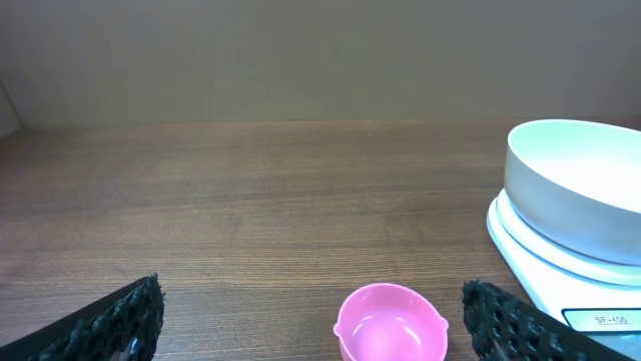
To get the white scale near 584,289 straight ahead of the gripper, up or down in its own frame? down
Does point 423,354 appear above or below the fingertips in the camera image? below
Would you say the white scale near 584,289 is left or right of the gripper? right
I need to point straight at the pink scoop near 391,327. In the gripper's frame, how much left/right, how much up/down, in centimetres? right by 5.5, down by 14.2
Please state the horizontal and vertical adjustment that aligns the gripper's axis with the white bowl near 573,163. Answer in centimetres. right by 26.9, down by 6.2
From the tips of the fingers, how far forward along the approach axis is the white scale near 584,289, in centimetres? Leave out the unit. 12.7
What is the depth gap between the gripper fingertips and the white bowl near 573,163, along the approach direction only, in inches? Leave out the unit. 9.7
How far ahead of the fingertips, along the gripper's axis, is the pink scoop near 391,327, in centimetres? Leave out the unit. 10.7
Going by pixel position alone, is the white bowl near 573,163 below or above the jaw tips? above
